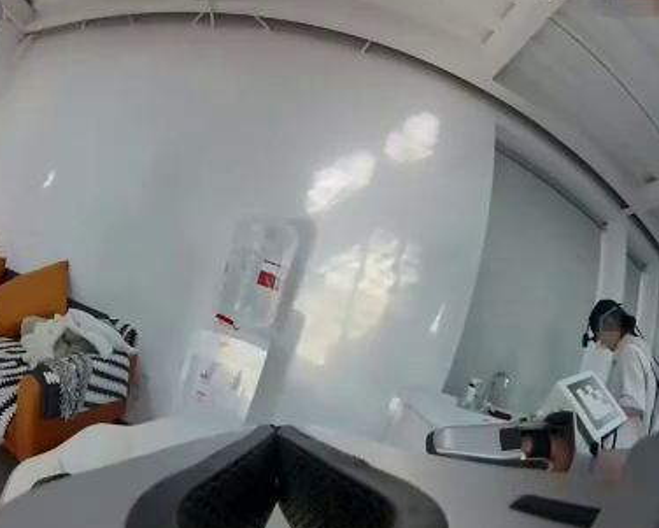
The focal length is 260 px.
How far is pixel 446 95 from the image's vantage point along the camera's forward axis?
1.582 meters

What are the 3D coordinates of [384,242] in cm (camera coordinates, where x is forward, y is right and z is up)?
(136.1, 27.6, 10.6)

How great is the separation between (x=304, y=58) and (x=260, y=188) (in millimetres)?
910

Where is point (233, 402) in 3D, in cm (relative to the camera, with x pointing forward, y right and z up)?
(85.9, -34.2, -51.6)

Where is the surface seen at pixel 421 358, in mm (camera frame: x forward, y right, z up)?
(1321, 486, -472)

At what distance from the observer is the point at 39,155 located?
1064 millimetres

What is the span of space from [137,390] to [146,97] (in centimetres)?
170.2

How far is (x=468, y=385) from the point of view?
1.295 m

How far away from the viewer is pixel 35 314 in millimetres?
778

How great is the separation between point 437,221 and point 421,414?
0.958 m

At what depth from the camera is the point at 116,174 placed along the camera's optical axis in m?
1.156

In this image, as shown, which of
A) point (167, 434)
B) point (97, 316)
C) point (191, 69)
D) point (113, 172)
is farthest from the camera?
point (191, 69)

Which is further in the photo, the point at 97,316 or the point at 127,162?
the point at 127,162

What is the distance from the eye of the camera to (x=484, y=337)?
1.472 meters

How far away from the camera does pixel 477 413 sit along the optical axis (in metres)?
1.236

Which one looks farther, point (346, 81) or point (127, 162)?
point (346, 81)

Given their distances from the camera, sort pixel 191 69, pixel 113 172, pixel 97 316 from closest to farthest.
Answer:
pixel 97 316
pixel 113 172
pixel 191 69

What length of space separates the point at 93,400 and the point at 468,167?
217.9 cm

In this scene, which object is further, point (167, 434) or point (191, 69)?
point (191, 69)

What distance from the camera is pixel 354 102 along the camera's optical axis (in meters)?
1.451

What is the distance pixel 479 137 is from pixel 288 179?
1235 millimetres

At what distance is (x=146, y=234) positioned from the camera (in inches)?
45.16

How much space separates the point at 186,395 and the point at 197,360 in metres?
0.158
